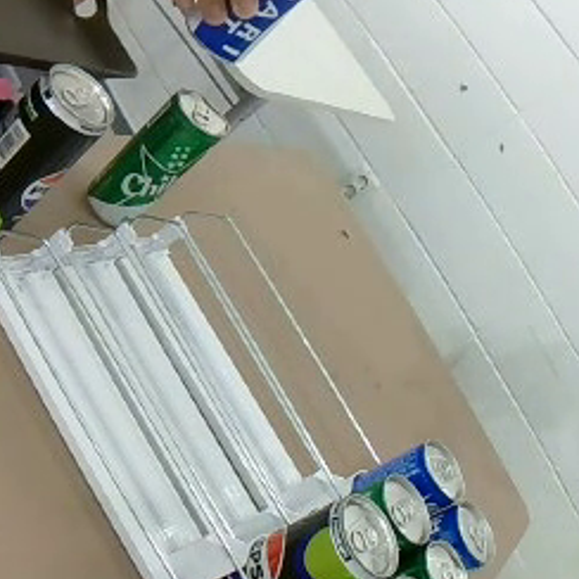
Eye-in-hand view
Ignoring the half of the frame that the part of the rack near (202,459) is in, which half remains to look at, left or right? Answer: Right
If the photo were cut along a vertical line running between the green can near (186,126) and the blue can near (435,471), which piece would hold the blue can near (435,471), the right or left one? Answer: Right
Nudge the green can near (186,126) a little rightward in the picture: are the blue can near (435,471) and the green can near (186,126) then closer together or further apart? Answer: Closer together
